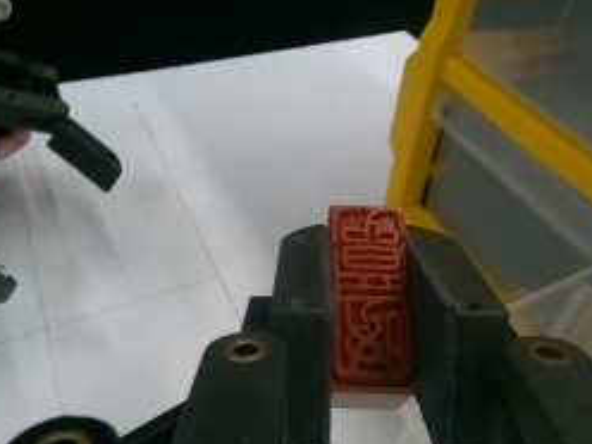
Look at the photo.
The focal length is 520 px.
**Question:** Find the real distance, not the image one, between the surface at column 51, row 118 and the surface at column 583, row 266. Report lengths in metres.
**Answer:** 0.27

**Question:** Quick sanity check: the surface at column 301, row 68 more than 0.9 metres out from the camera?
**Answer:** No

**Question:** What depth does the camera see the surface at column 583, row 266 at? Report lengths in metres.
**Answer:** 0.21

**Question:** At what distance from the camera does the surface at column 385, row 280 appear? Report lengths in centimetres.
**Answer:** 10

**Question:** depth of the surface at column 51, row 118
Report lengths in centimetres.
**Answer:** 28

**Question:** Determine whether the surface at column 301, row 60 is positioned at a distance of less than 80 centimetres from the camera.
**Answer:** Yes

